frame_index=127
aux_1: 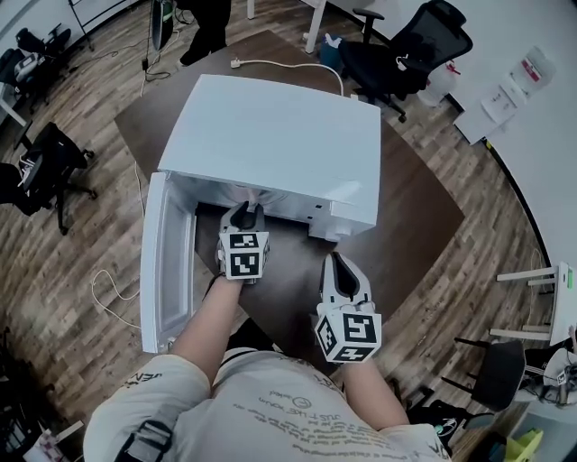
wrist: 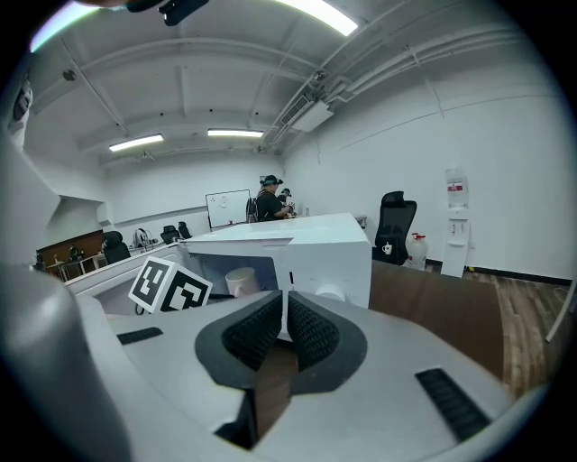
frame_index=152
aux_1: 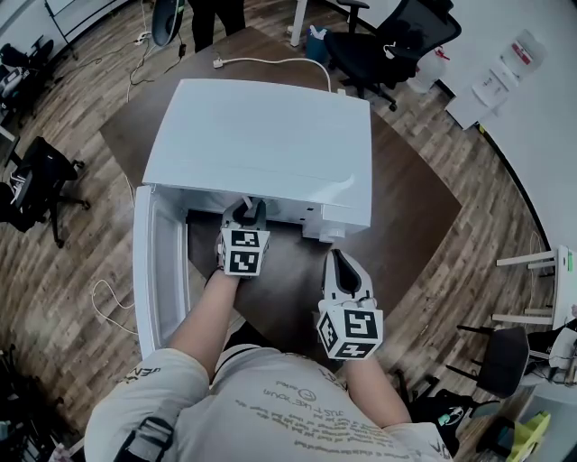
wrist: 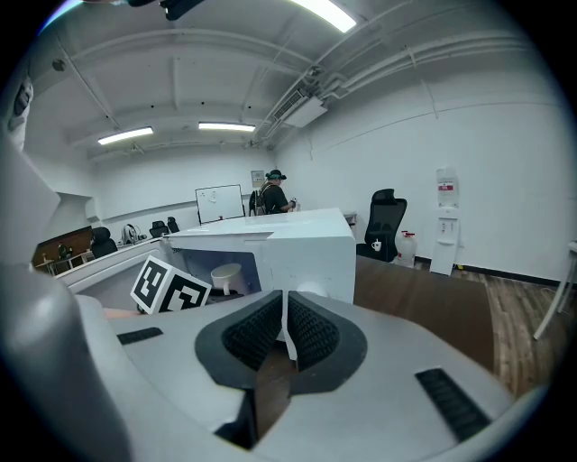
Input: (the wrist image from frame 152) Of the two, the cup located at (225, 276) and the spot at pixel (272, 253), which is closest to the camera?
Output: spot at pixel (272, 253)
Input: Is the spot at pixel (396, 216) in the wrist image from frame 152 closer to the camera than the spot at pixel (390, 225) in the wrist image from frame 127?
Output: Yes.
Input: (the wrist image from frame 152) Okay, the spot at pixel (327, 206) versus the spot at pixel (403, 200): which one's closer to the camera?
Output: spot at pixel (403, 200)
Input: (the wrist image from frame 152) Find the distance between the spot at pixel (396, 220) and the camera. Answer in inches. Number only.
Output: 46.1
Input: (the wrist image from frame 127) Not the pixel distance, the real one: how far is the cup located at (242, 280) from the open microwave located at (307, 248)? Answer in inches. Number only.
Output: 8.6
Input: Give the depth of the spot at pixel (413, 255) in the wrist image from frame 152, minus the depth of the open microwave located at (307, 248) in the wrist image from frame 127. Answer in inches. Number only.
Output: 47.6
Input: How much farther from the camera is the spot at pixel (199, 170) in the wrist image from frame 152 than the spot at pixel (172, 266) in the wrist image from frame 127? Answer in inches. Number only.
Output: 124.0
